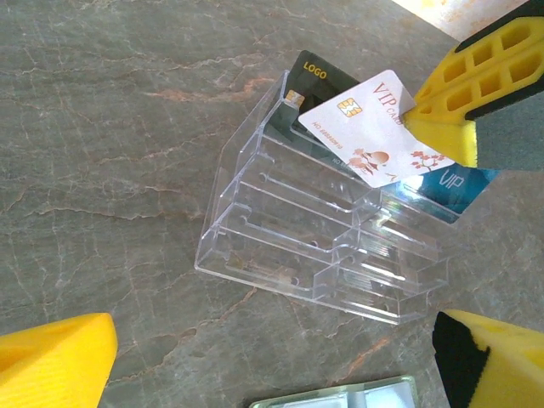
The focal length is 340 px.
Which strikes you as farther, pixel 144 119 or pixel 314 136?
pixel 144 119

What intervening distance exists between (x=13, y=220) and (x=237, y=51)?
0.782 feet

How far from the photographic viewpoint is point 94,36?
0.826 ft

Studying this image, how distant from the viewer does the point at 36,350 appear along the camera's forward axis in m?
0.071

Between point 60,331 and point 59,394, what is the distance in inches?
0.55

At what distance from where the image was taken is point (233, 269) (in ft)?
0.794

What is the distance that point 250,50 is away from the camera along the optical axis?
1.094ft

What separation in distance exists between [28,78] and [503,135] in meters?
0.273

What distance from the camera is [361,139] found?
0.627ft

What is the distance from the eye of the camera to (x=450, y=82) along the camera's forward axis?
15.5 centimetres

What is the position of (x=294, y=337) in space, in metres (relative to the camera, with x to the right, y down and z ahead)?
(0.020, 0.098, 0.247)

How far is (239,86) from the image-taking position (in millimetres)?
309

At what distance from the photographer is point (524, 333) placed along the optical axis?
0.073 metres

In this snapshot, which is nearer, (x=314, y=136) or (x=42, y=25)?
(x=314, y=136)

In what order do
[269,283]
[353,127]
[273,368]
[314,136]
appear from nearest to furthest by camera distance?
[353,127]
[314,136]
[273,368]
[269,283]

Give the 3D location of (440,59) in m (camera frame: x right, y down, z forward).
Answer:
(0.295, -0.247, 0.565)

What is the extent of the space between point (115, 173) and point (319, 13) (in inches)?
13.50

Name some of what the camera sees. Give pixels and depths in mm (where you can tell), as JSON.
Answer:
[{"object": "clear acrylic rack", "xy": [323, 246]}, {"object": "whitish credit card", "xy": [374, 127], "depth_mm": 181}, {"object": "blue card", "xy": [455, 191], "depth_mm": 257}, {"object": "dark card", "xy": [310, 76], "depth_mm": 191}]
